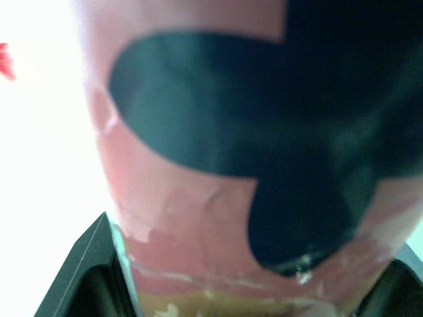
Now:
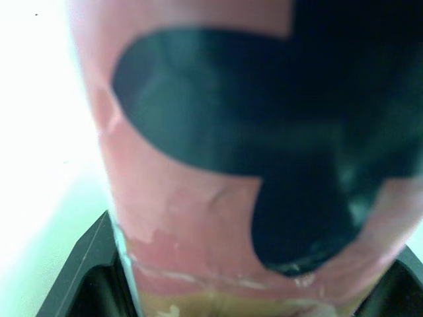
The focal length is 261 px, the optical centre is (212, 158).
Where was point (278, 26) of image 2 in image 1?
moved
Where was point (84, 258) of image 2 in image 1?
on the gripper
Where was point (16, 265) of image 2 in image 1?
hidden
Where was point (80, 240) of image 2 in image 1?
on the gripper
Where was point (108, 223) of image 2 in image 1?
on the gripper
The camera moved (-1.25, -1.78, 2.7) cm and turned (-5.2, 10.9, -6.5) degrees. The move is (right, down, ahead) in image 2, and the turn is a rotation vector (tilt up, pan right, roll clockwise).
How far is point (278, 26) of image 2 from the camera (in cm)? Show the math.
In image 1: it moved, so can't triangulate
Depth ≈ 5.9 cm
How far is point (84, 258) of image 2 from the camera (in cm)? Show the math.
In image 1: it moves with the camera, so can't triangulate
Depth ≈ 6.4 cm
